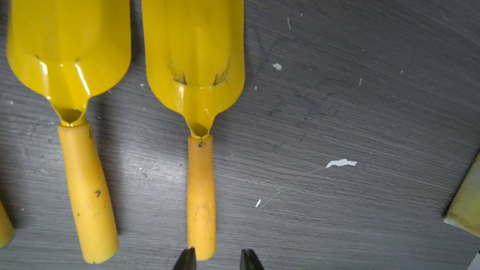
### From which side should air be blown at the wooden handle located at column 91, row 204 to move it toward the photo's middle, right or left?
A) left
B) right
A

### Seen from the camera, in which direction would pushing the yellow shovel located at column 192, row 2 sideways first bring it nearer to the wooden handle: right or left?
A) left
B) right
A

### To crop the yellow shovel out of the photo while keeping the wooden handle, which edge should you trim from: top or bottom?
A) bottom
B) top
B

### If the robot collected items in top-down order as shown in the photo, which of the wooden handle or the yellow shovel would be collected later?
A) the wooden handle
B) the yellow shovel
A

